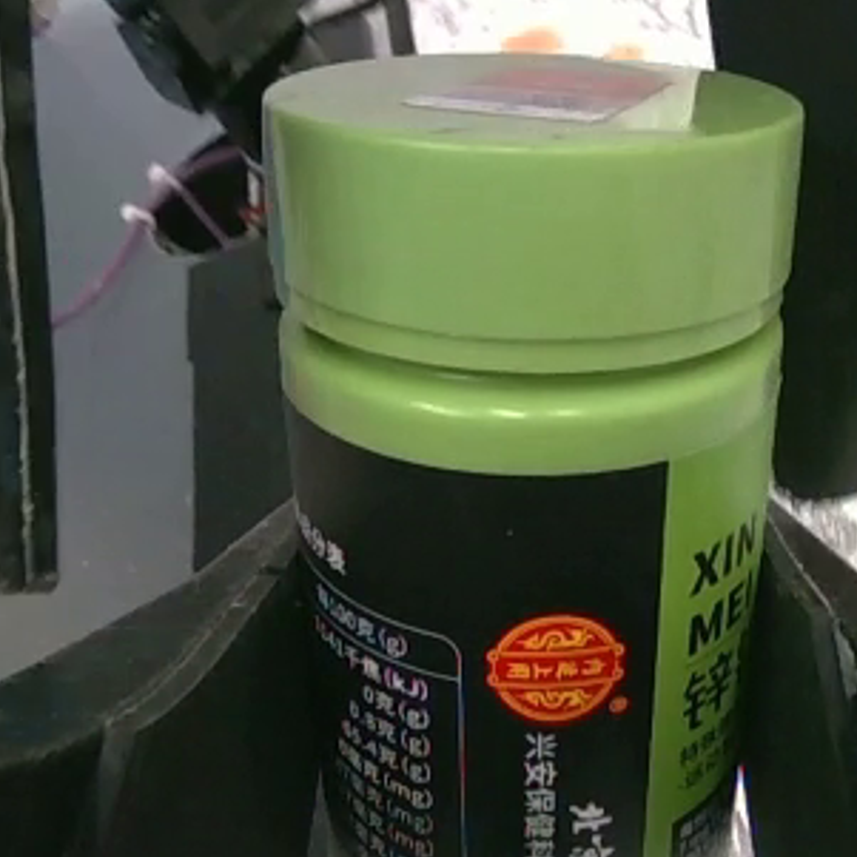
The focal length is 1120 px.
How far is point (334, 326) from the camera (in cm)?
9.4
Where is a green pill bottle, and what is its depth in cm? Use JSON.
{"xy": [530, 249], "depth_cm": 8.4}
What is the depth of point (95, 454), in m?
0.510
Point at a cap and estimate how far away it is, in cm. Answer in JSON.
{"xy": [479, 212], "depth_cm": 8.3}
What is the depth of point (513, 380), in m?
0.090
